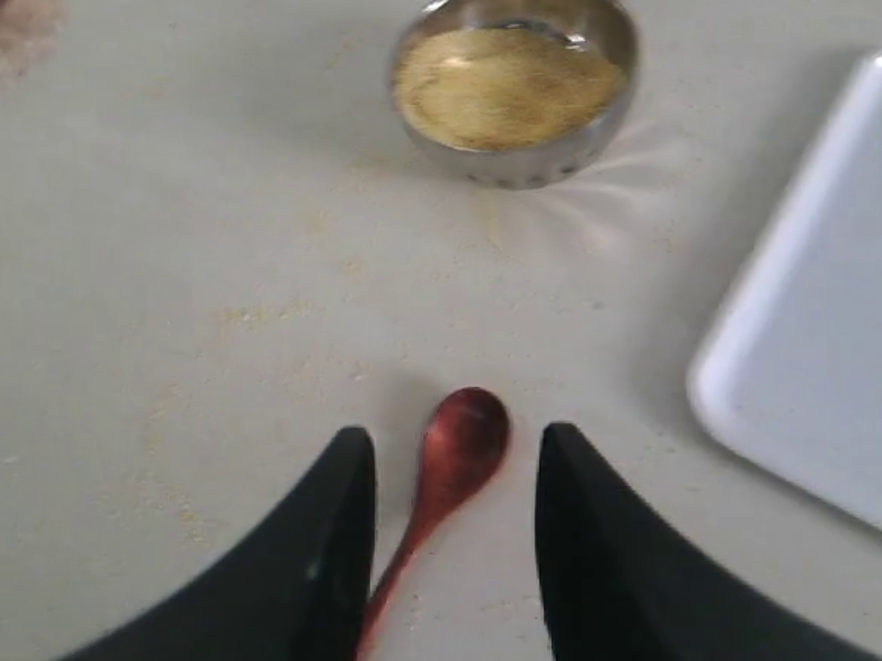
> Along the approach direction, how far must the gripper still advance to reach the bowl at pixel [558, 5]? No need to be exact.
36 cm from the fingertips.
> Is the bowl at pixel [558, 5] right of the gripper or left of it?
Right, as far as I can tell.
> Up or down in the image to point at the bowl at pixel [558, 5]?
Up, toward the bowl at pixel [558, 5].
